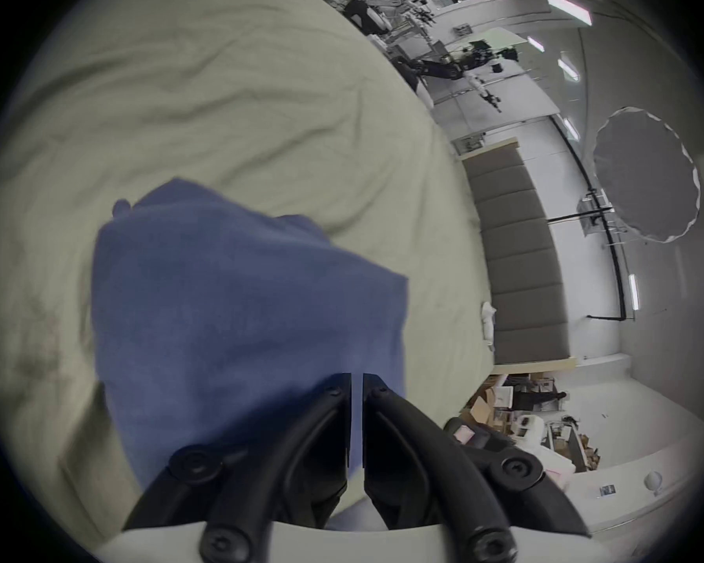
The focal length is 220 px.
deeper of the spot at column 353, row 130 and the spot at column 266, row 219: the spot at column 353, row 130
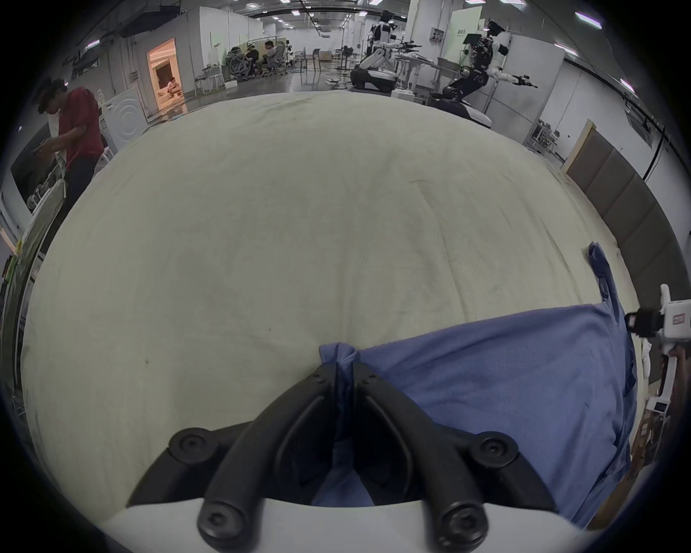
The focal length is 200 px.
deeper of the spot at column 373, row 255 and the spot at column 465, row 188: the spot at column 465, row 188
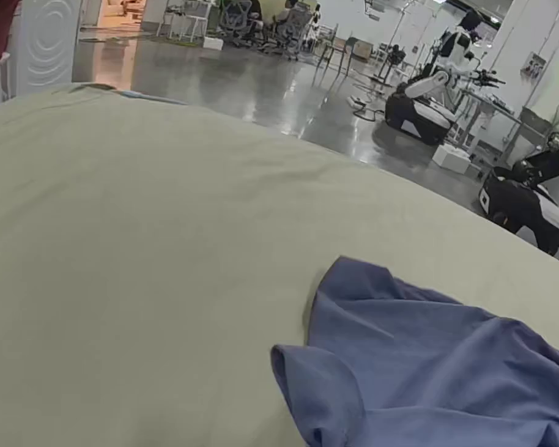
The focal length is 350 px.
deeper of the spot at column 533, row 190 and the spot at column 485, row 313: the spot at column 533, row 190
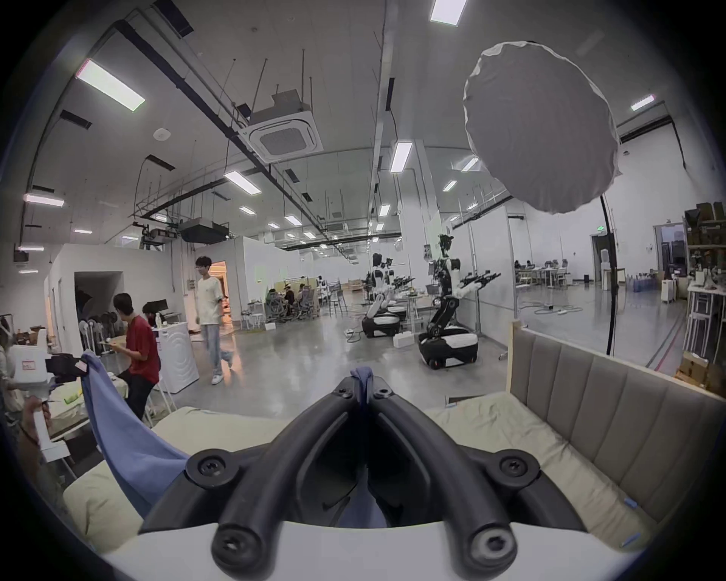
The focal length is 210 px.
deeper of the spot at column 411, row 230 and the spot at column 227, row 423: the spot at column 411, row 230
